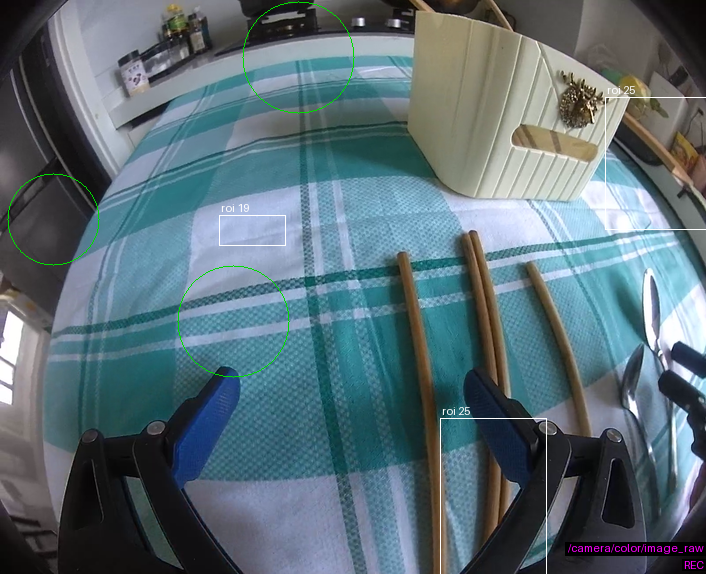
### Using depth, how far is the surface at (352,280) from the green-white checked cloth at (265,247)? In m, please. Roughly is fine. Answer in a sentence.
Between the surface at (352,280) and the green-white checked cloth at (265,247), the distance is 0.06 metres.

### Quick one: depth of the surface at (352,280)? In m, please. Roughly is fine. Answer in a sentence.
The distance between the lens and the surface at (352,280) is 0.14 metres.

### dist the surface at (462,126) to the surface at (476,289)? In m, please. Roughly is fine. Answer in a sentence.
The surface at (462,126) and the surface at (476,289) sit about 0.10 metres from each other.

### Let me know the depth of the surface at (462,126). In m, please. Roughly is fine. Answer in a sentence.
The distance from the camera to the surface at (462,126) comes out to 0.14 metres.

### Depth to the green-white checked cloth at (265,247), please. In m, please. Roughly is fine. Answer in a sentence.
The camera is separated from the green-white checked cloth at (265,247) by 0.16 metres.

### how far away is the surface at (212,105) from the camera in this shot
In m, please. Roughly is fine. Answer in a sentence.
Seen from the camera, the surface at (212,105) lies at a depth of 0.31 metres.

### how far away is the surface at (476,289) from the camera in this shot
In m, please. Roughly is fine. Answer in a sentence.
Seen from the camera, the surface at (476,289) lies at a depth of 0.14 metres.

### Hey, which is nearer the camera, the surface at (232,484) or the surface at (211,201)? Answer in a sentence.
In this photo, of the surface at (232,484) and the surface at (211,201), the one closer to the camera is the surface at (232,484).

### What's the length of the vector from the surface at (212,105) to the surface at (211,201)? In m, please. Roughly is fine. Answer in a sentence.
A string stretched from the surface at (212,105) to the surface at (211,201) would measure 0.27 metres.

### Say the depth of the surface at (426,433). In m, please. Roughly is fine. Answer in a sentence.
The z-distance from the camera to the surface at (426,433) is 0.10 metres.

